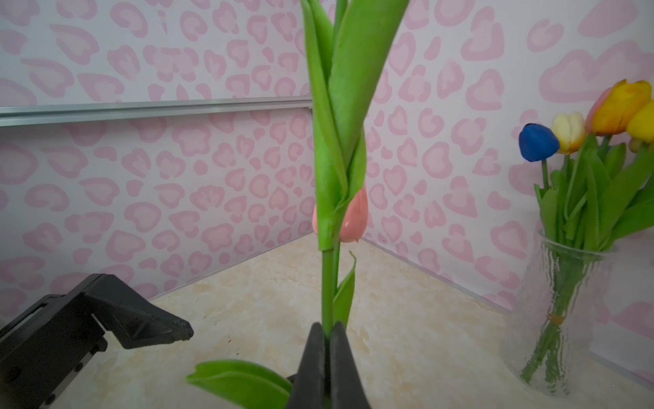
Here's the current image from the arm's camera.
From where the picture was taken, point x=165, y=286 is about sixty-two centimetres away.
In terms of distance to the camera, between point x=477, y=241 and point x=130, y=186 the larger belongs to point x=130, y=186.
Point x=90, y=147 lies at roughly forty-eight centimetres from the camera.
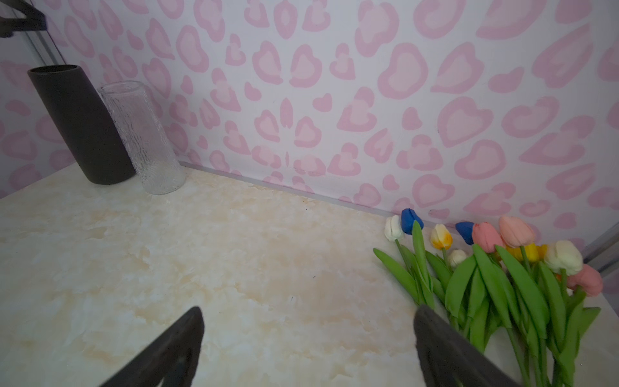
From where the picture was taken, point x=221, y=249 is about thirty-eight centimetres away.
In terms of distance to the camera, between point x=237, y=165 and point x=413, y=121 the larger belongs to point x=237, y=165.
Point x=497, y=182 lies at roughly thirty-eight centimetres from the camera.
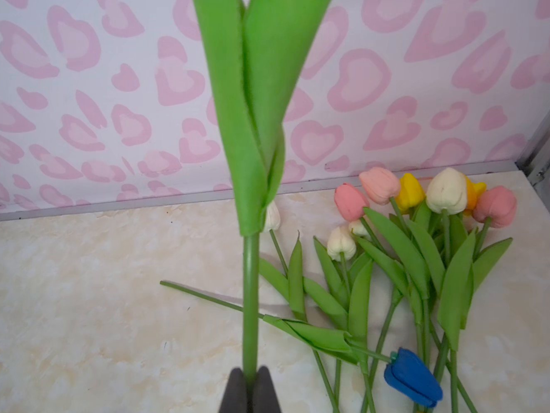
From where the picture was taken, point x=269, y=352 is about thirty centimetres away.
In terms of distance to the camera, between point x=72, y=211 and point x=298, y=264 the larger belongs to point x=72, y=211.
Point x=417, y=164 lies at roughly forty-five centimetres from the camera.
